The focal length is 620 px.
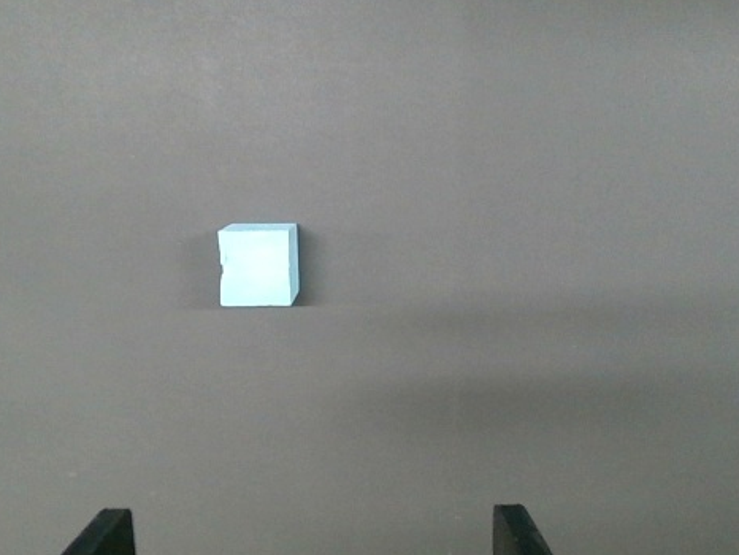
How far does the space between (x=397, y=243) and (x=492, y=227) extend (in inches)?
3.35

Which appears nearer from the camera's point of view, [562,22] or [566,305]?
[562,22]

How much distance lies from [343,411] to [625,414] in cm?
27.0

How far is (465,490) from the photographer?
0.596 meters

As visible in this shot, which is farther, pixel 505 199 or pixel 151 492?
pixel 151 492

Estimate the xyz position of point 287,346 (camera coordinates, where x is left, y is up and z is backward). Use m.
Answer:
(0.076, -0.065, -0.568)

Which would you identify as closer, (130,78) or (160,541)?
(130,78)

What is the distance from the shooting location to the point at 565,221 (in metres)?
0.551

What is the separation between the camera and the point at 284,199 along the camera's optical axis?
0.544 metres

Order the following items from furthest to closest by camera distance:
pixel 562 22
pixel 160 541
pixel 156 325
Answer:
pixel 160 541 → pixel 156 325 → pixel 562 22

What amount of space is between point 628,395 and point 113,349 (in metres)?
0.488

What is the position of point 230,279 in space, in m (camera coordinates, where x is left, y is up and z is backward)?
(0.112, -0.002, -0.494)

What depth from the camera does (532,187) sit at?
1.788 feet

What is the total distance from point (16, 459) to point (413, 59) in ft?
1.737

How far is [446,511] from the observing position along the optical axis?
60.0 centimetres

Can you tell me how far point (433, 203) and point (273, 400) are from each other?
0.235m

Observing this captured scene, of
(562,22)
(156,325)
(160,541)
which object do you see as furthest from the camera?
(160,541)

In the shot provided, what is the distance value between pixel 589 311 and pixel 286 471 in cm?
32.5

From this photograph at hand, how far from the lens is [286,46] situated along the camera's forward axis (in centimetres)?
52.1

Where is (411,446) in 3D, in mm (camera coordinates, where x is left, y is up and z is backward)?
(-40, -164, -587)

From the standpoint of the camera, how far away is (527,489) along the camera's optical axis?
0.597 metres

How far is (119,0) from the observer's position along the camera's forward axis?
0.512 m

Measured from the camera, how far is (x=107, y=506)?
0.594 meters
